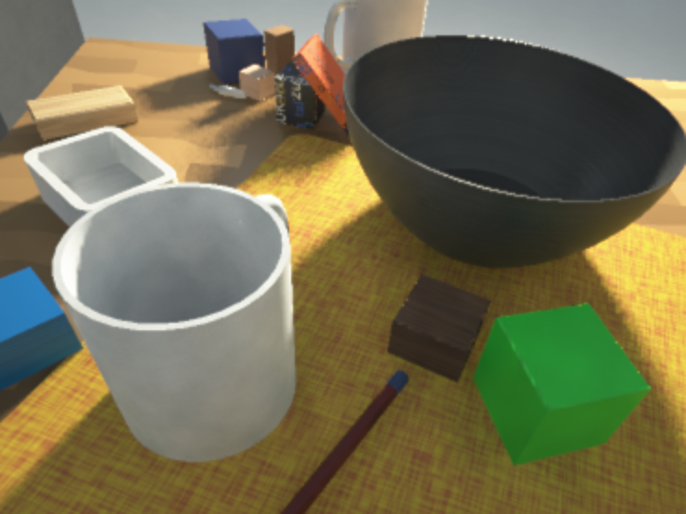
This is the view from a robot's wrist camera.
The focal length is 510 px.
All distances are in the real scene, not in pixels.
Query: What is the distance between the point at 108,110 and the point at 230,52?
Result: 14.0 centimeters
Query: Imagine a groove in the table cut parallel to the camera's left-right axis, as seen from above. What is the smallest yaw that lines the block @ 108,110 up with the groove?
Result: 33°
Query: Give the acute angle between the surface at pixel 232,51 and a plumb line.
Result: 0°
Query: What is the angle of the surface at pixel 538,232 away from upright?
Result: 16°
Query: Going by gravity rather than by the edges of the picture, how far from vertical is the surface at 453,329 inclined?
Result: 90°
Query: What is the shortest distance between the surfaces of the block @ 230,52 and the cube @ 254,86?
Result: 1.4 centimeters
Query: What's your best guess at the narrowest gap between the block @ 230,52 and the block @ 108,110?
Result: 10.0 centimeters
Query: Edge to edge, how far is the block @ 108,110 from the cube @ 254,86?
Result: 10.7 centimeters
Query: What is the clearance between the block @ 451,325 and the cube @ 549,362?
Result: 0.7 centimeters
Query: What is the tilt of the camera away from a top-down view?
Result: 48°
